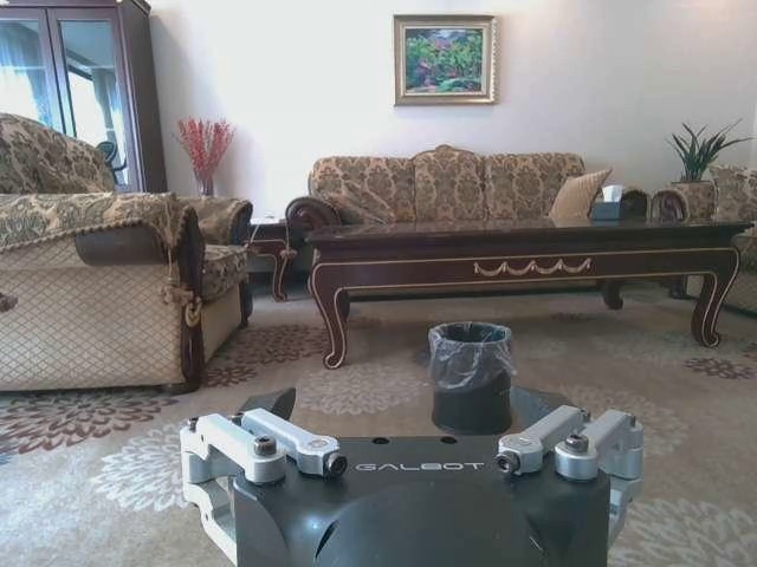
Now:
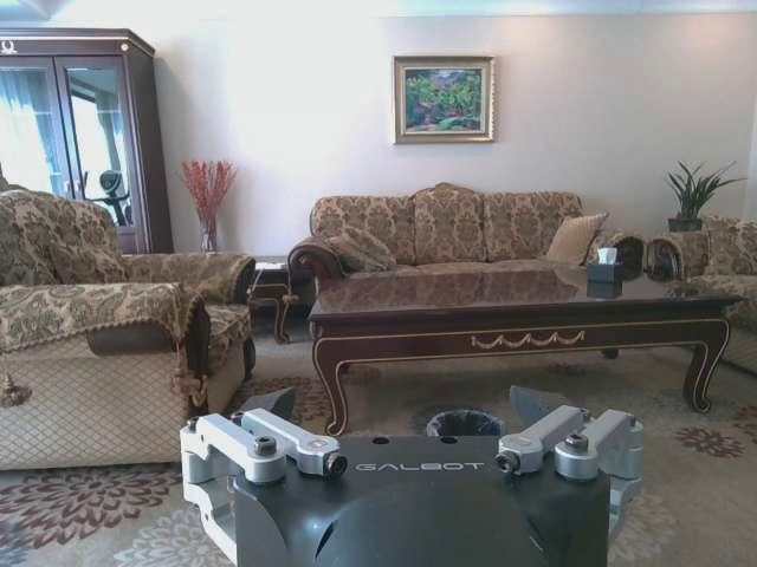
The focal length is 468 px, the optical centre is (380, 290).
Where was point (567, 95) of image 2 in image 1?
[569, 56]
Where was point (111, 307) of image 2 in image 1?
[100, 209]
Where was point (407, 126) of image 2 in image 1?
[407, 88]
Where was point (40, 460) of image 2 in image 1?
[28, 379]
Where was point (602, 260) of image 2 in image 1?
[607, 198]
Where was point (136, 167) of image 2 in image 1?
[132, 128]
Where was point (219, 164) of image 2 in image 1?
[216, 125]
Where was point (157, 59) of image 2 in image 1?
[153, 16]
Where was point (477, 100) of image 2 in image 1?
[478, 61]
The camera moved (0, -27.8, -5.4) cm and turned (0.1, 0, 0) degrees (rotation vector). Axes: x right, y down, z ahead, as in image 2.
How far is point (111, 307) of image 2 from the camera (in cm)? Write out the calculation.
In image 1: (100, 209)
Lens distortion: small
Without the rotation = (100, 209) rotated by (-0.1, 0, 0) degrees = (100, 210)
Parallax in y = 210 − 307 = -97 px
Pixels from centre = 210 − 290 = -80 px
Depth = (focal length × move down − pixels from centre × move ahead) ÷ parallax = (468 × (-27.8) − (-80) × (-5.4)) ÷ (-97) = (-13010.4 − 432) ÷ (-97) = -13442.4 ÷ (-97) = 138.6 cm
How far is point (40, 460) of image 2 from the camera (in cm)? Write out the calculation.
In image 1: (28, 379)
Lens distortion: small
Without the rotation = (28, 379) rotated by (-0.1, 0, 0) degrees = (28, 380)
Parallax in y = 380 − 460 = -80 px
Pixels from centre = 380 − 290 = 90 px
Depth = (focal length × move down − pixels from centre × move ahead) ÷ parallax = (468 × (-27.8) − 90 × (-5.4)) ÷ (-80) = (-13010.4 − (-486)) ÷ (-80) = -12524.4 ÷ (-80) = 156.6 cm
